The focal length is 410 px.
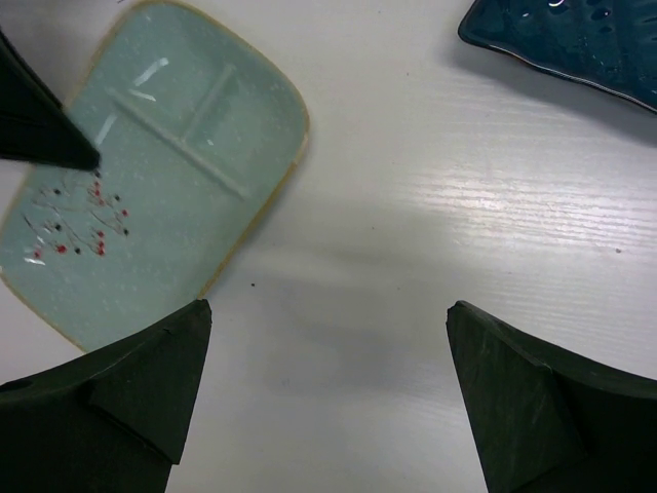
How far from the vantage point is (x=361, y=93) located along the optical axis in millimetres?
237

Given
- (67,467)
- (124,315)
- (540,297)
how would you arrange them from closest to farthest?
(67,467)
(540,297)
(124,315)

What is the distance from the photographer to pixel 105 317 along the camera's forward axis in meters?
0.285

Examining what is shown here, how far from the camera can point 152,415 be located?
100mm

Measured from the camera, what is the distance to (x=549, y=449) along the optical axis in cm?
8.0

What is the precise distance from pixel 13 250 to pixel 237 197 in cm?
17.9

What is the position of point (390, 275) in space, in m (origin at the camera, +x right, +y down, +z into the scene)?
(0.032, 0.014, 0.240)

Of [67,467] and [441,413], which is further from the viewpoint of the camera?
[441,413]

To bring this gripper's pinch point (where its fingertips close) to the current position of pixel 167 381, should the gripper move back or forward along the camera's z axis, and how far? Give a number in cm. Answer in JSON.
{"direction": "back", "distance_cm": 3.9}

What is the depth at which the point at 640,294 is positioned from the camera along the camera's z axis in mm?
210

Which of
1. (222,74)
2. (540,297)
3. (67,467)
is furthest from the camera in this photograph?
(222,74)

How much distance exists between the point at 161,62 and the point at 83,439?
0.259 m

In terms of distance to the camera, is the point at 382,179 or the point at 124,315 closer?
the point at 382,179

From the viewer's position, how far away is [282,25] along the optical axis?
245 millimetres

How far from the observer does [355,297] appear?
0.245 metres

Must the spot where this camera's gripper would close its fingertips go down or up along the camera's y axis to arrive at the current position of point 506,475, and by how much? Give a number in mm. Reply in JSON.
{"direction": "down", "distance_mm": 34}

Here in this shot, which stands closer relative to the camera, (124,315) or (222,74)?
(222,74)

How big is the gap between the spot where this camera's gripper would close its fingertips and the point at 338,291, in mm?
99

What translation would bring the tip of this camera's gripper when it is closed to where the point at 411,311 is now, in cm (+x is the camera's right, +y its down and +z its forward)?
(4.7, 1.4, 8.9)

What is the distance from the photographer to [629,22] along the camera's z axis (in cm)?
19.2

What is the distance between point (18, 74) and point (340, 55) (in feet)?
0.571

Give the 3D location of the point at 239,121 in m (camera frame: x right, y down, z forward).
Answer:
(-0.061, -0.082, 0.255)

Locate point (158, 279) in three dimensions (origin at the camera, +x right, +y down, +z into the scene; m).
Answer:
(-0.122, 0.019, 0.276)

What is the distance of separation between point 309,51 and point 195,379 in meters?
0.199

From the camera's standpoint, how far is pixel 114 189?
0.905ft

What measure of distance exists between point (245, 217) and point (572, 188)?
190mm
